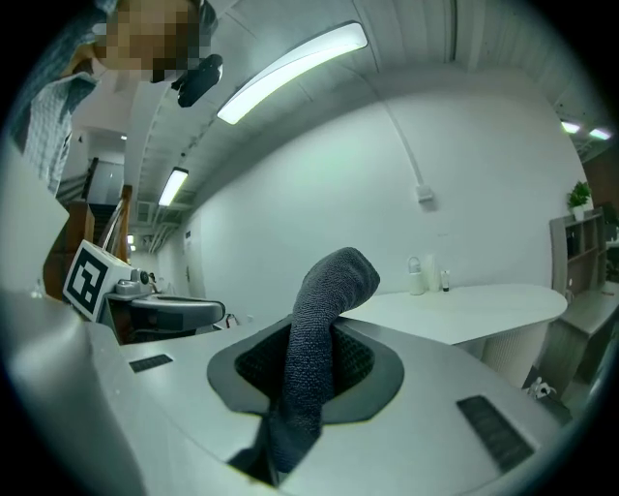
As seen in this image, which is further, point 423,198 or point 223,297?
point 223,297

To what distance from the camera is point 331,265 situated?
0.109 metres

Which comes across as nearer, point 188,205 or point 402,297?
point 402,297

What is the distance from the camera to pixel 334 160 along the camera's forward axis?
40.45 inches

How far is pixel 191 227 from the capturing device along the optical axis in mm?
2390

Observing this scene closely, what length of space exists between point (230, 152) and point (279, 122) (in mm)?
837

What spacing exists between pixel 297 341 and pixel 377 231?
0.937 meters

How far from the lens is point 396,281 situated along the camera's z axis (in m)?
0.826

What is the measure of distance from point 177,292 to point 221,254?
311.8cm

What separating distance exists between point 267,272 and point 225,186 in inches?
53.81

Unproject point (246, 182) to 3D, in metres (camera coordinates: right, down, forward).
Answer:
(-0.738, -0.722, 1.544)

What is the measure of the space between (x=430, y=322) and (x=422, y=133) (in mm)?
1135

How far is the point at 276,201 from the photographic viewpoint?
130.8 cm

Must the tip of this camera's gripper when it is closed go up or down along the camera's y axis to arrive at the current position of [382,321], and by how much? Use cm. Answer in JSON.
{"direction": "down", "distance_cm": 27.3}

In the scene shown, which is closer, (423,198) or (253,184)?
(423,198)

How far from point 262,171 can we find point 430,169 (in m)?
1.476

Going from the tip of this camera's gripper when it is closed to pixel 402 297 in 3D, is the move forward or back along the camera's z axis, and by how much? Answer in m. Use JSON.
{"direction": "forward", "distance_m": 0.617}

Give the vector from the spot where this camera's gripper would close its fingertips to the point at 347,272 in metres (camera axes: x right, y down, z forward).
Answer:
(0.036, -0.032, 0.002)

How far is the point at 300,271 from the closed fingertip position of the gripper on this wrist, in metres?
1.089

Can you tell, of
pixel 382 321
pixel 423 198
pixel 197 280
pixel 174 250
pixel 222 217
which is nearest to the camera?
pixel 382 321

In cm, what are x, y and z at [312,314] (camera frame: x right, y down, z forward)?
(0.2, 4.2, 8.3)

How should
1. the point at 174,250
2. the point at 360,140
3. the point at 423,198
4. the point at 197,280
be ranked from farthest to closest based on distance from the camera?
1. the point at 174,250
2. the point at 197,280
3. the point at 360,140
4. the point at 423,198

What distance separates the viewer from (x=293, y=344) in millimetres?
78

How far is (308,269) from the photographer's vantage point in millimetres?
1144

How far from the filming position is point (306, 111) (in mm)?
1152

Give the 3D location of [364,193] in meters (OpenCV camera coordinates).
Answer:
(0.372, -0.350, 0.929)

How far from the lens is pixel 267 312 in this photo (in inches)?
53.98
